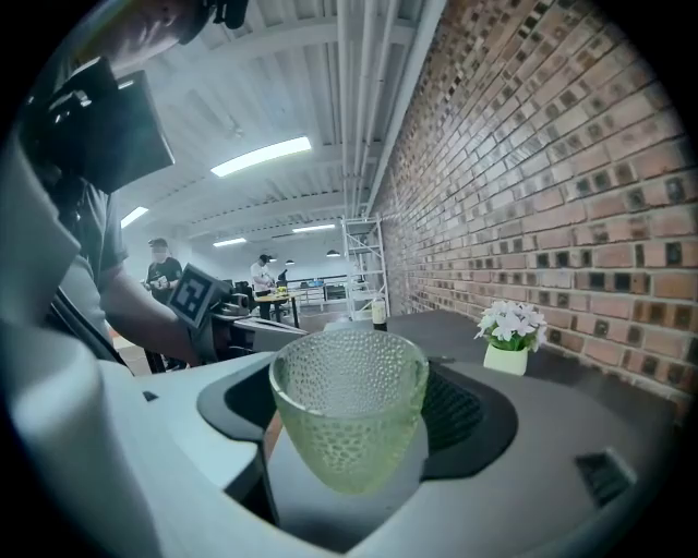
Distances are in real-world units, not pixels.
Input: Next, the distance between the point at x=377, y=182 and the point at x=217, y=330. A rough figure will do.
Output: around 276 cm
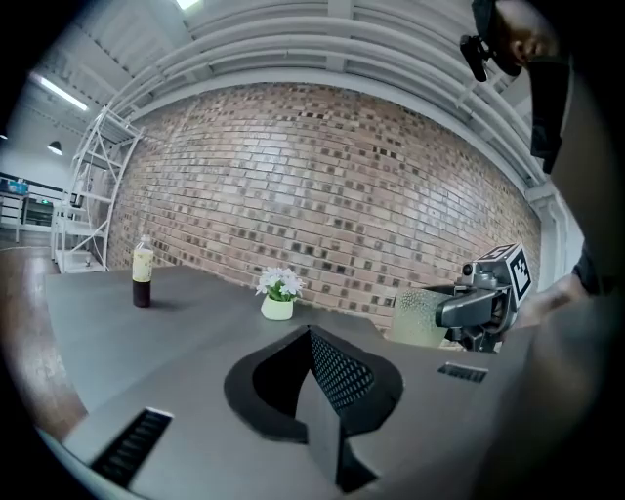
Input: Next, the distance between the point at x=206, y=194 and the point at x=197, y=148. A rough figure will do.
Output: around 45 cm
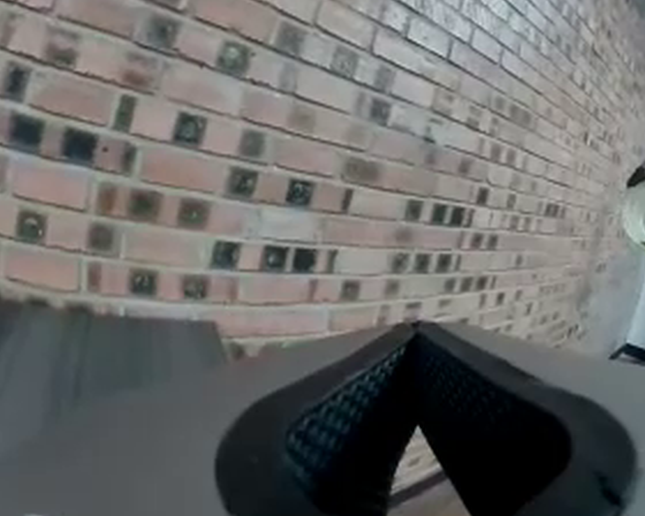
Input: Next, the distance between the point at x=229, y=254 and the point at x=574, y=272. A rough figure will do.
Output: around 134 cm
